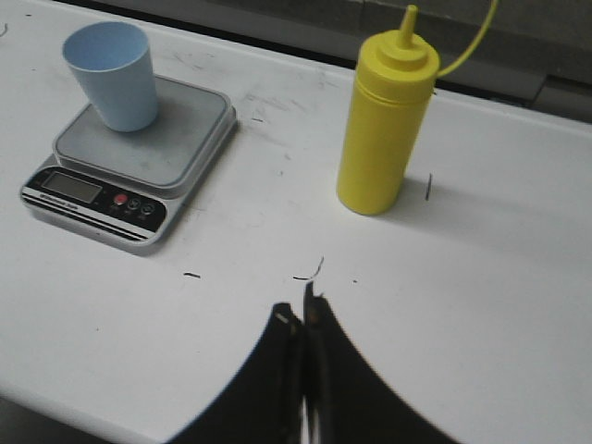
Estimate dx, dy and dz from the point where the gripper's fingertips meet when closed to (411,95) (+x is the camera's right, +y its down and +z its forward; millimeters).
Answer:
(86, -119, 227)

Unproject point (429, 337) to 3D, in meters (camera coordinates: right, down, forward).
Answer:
(0.116, 0.107, 0.390)

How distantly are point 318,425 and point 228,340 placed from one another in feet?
1.064

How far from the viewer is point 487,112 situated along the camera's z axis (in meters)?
0.563

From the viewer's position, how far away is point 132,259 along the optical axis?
41.9 cm

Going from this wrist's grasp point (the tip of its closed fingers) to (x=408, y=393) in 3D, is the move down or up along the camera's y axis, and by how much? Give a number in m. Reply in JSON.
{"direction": "down", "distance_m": 0.112}

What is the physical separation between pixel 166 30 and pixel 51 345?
44.6cm

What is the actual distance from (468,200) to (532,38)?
0.188 meters

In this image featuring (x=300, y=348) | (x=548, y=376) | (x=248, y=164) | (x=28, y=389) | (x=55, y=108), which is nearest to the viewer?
(x=300, y=348)

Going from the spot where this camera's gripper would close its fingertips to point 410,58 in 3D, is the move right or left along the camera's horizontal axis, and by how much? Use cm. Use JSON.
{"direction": "right", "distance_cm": 8.2}

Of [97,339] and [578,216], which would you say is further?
[578,216]

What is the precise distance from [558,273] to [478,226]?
82 mm

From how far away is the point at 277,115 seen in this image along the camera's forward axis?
545mm

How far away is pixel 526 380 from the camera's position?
372 millimetres

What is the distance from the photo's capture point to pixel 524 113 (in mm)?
563

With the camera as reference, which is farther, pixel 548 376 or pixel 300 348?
pixel 548 376

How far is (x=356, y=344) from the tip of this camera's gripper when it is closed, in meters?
0.283

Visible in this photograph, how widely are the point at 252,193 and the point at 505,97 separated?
35.0cm

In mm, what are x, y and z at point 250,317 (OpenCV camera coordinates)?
(-37, 92, 392)

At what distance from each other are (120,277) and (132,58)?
0.213 m

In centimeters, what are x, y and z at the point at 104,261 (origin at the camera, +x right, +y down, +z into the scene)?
(-17.1, 4.5, 41.6)

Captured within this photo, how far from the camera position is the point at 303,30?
1.931 ft

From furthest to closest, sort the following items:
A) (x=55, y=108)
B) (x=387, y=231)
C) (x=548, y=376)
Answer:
(x=55, y=108) → (x=387, y=231) → (x=548, y=376)

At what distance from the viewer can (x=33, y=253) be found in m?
0.418

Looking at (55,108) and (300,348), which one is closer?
(300,348)

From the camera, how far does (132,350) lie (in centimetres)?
37.0

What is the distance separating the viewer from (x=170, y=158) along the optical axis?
445 mm
